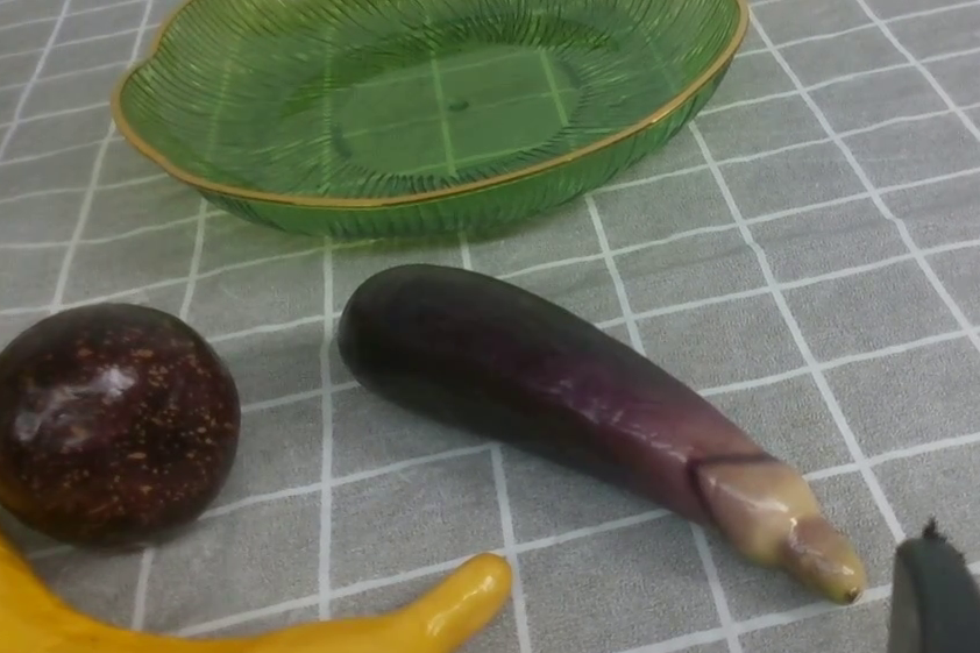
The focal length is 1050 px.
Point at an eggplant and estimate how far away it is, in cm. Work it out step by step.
Position in the image: (460, 346)
Edge pixels: (591, 476), (644, 358)
Span in pixels = √((644 − 591)² + (476 − 358)²) = 129 px
True span ≈ 3.3 cm
Distance = focal length × true span / span in pixels = 1050 × 3.3 / 129 = 26.9 cm
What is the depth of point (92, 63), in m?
0.523
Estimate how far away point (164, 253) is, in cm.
39.2
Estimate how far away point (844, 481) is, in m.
0.276
